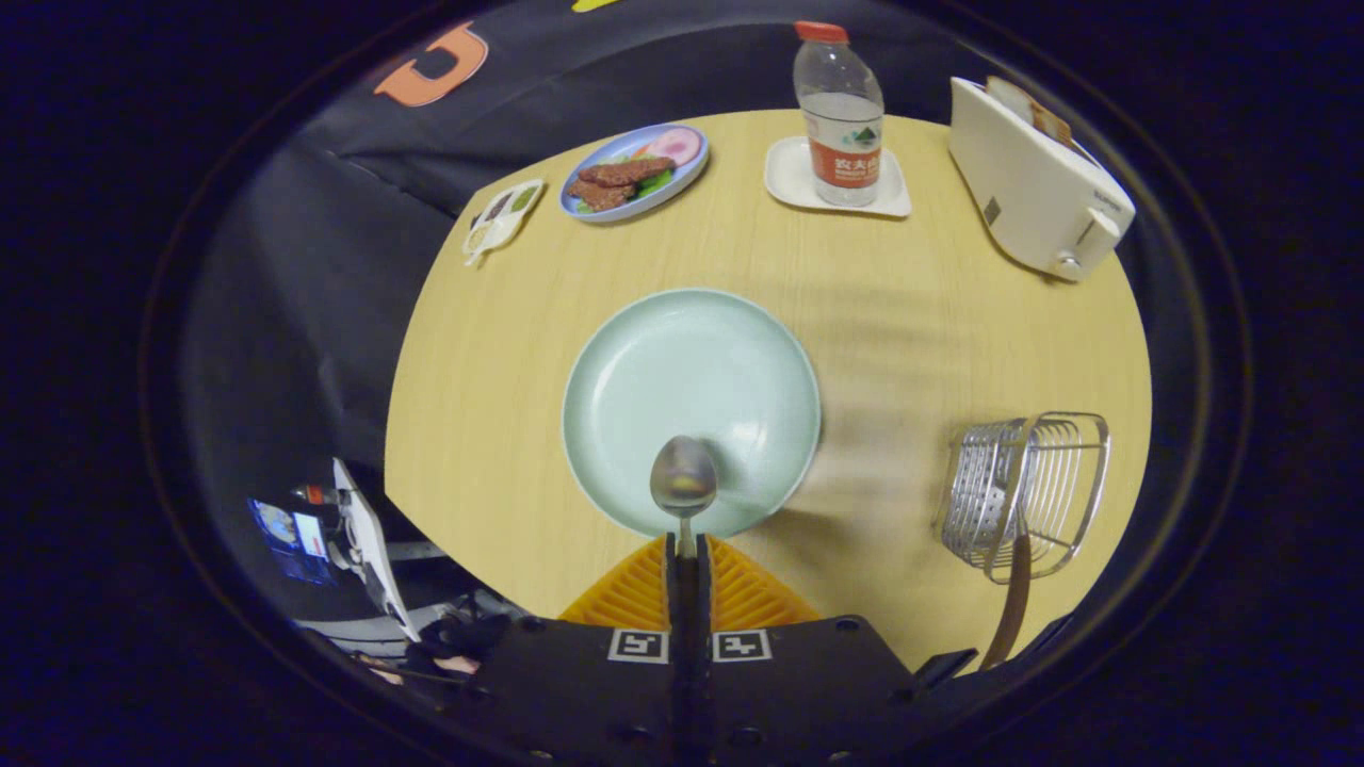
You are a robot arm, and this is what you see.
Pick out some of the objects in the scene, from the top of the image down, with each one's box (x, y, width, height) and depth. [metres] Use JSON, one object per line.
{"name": "blue oval plate", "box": [559, 124, 150, 99], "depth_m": 0.365}
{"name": "white square plate", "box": [764, 136, 148, 82], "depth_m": 0.285}
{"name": "brown grilled meat", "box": [579, 158, 97, 29], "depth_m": 0.318}
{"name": "brown grilled meat", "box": [567, 180, 69, 32], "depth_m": 0.332}
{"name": "light green plate", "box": [562, 289, 259, 248], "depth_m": 0.270}

